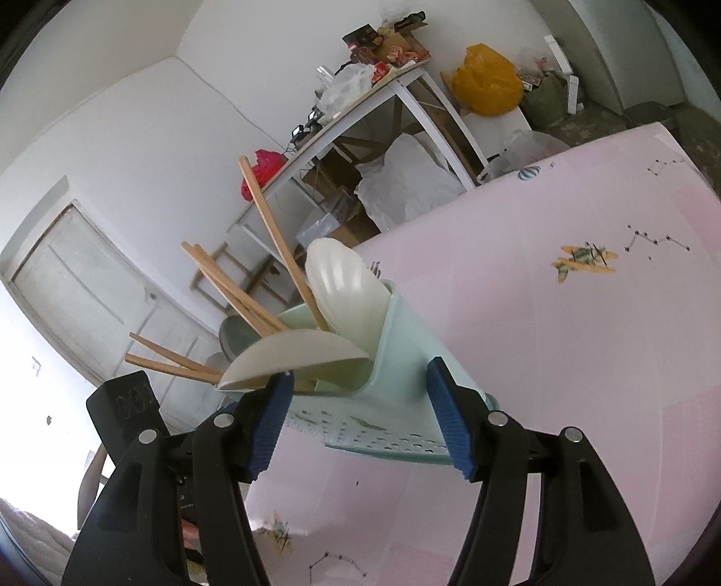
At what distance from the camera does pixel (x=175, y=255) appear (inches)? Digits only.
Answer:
65.4
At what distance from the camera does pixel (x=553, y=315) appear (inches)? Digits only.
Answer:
7.3
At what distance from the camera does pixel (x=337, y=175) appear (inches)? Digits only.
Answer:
80.4
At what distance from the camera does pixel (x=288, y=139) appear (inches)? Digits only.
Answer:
87.6
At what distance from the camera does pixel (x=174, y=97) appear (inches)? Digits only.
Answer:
65.0
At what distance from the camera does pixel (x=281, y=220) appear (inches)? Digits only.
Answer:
90.8
